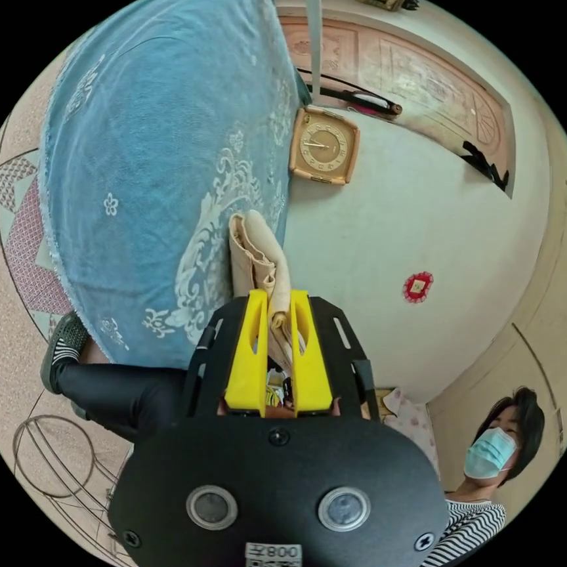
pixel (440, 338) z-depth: 6 ft
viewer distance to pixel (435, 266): 5 ft
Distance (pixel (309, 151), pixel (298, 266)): 3 ft
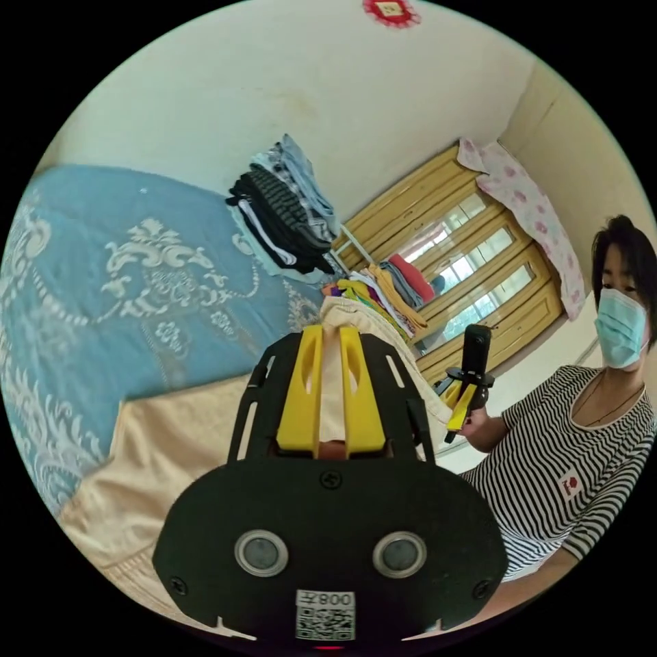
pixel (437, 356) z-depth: 7 ft
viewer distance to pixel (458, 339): 6 ft
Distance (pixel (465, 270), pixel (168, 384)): 8 ft
